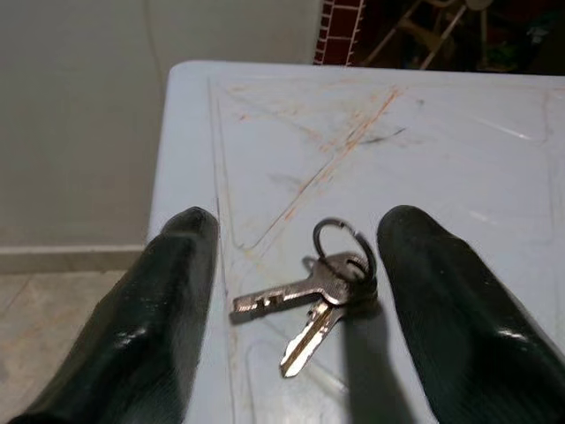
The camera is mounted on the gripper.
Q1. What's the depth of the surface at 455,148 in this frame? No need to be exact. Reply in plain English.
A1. The surface at 455,148 sits 21 cm from the camera.

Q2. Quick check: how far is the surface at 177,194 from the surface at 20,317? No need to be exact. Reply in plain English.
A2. distance from the surface at 177,194 to the surface at 20,317 is roughly 95 cm

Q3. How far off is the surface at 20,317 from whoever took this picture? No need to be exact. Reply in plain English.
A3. From where the picture was taken, the surface at 20,317 is about 85 cm away.

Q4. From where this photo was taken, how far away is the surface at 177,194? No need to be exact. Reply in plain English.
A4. The surface at 177,194 has a depth from the camera of 15 cm.

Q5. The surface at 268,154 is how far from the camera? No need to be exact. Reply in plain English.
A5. The distance from the camera to the surface at 268,154 is 19 cm.

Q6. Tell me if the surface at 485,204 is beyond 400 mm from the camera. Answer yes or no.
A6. no

